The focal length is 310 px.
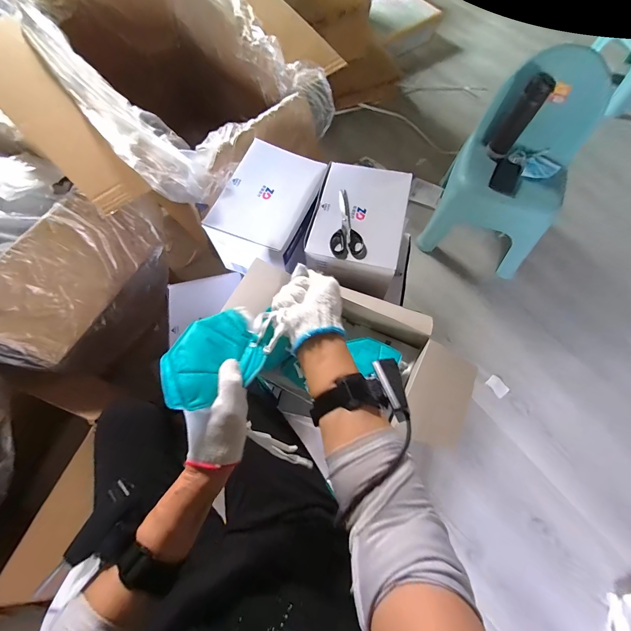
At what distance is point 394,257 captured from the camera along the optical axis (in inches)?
25.11

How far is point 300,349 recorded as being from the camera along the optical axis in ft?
1.234

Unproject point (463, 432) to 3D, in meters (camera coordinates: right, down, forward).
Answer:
(0.535, 0.423, 1.124)

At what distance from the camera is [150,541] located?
0.951 feet

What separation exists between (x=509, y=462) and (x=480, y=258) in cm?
70.8

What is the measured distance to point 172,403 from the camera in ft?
1.043

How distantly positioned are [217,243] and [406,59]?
1.921 meters

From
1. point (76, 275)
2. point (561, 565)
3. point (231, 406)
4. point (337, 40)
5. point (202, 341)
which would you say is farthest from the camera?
point (337, 40)

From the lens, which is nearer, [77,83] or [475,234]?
[77,83]

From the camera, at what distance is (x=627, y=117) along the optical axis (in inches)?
60.57

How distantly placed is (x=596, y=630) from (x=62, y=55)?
6.344ft

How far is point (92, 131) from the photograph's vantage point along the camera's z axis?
27.02 inches

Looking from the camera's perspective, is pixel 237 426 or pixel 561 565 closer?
pixel 237 426

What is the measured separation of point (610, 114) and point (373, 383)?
213.9cm

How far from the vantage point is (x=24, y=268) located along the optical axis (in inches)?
24.96

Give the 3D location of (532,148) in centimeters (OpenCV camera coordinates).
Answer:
(76.5, -59.0, 110.1)

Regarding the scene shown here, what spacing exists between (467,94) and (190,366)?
203.4 centimetres

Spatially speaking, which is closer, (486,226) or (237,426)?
(237,426)

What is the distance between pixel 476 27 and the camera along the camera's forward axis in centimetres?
173.7

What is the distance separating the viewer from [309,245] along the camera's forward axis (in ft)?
2.130

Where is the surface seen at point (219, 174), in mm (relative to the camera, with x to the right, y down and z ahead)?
(-223, -329, 729)

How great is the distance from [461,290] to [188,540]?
114.3 cm

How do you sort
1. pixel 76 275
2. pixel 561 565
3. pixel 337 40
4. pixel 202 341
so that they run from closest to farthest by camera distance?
1. pixel 202 341
2. pixel 76 275
3. pixel 561 565
4. pixel 337 40
